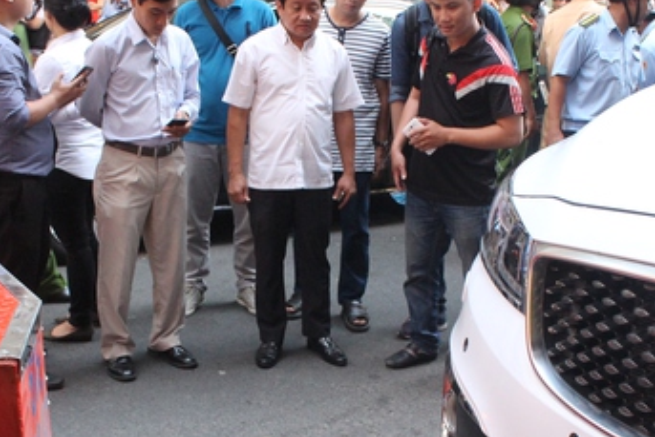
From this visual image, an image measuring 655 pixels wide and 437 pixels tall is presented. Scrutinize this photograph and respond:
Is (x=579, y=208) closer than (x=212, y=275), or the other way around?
(x=579, y=208)

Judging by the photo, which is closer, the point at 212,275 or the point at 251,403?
the point at 251,403

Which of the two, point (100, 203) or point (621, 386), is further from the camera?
point (100, 203)

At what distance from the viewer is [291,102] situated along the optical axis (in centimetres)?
519

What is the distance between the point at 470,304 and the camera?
8.77 ft

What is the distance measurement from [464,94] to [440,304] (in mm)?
1104

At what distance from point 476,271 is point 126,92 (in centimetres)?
271

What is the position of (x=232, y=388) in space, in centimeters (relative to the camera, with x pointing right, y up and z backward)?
(-44, -78, -495)

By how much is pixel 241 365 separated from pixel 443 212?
1.23 meters

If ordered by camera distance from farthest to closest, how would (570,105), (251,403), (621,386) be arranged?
(570,105) > (251,403) > (621,386)

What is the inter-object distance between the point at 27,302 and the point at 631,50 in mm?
4489

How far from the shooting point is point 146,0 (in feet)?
16.4

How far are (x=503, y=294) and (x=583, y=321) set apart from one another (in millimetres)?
300

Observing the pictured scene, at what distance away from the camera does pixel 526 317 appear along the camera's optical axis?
233 centimetres

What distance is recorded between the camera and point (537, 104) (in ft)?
26.7

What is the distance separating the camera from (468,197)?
200 inches

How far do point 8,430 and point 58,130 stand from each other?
3450 millimetres

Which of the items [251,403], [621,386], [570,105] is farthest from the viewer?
[570,105]

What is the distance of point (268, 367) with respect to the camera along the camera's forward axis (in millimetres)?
5225

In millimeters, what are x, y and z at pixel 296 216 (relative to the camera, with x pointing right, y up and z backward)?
(-149, 7, -5302)

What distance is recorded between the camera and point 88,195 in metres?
5.66

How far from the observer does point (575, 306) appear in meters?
2.23

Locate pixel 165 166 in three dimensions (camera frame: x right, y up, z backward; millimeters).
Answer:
(-767, 242, -5138)
